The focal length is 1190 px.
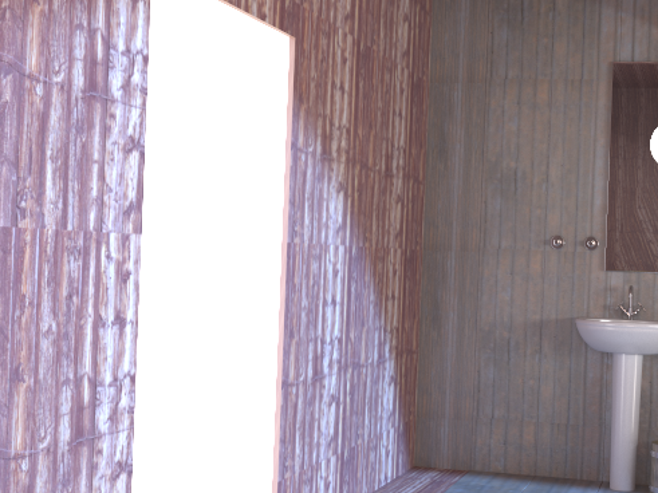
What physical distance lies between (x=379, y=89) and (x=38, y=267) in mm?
3185

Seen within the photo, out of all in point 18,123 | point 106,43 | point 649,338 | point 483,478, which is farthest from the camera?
point 483,478

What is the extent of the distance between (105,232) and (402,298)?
3.31 metres

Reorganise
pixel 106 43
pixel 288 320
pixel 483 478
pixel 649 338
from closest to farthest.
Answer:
pixel 106 43
pixel 288 320
pixel 649 338
pixel 483 478

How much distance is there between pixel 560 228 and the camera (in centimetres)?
682

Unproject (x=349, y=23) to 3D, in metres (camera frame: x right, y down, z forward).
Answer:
(0.10, -1.05, 5.64)

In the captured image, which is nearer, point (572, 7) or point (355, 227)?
point (355, 227)

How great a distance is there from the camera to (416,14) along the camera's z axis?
675 centimetres

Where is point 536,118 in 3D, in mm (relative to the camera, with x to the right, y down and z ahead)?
(1213, -748, 6877)

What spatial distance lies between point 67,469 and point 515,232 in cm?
399

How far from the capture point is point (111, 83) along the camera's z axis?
3.59 metres

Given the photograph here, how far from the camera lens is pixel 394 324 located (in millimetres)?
6562

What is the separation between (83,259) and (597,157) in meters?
4.02

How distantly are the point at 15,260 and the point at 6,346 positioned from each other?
223 millimetres

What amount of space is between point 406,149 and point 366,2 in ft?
3.47

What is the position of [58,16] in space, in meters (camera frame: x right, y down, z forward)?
(-0.73, -0.62, 3.31)

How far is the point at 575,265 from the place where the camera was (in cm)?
679

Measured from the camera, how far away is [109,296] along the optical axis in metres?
3.62

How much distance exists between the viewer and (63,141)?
335cm

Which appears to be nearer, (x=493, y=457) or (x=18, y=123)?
(x=18, y=123)

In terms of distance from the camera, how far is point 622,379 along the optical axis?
644 centimetres

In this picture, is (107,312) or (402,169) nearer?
(107,312)

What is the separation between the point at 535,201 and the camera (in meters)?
6.87
